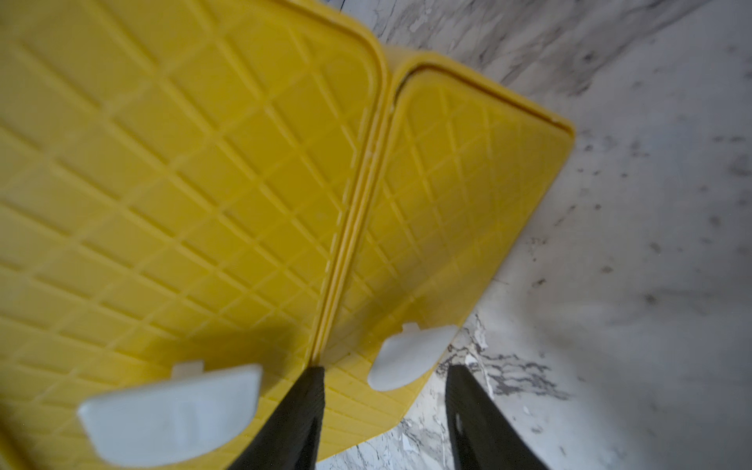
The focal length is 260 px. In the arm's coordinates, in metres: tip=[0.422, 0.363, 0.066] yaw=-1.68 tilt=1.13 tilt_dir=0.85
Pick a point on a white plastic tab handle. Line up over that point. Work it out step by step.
White plastic tab handle: at (160, 423)
Spot straight below the gripper: (379, 383)
Offset right in the image ≈ 0.001 m
Offset up in the image ≈ 0.004 m
Image right, in the arm's axes = (cos(yaw), sin(yaw)) = (cos(-1.68), sin(-1.68)) = (-0.109, -0.994)
Image up, in the arm's axes = (-sin(yaw), cos(yaw)) = (0.994, -0.109)
Move = offset right × image right + offset up × image up = 0.001 × (-0.109, -0.994) + 0.004 × (0.994, -0.109) = (0.004, -0.001) m
Target = tip + move = (0.422, 0.363) + (0.004, -0.001) = (0.426, 0.362) m
Distance to move = √(0.004² + (-0.001)²) = 0.004 m
Already lined up (within 0.02 m)? 0.004 < 0.02, so yes
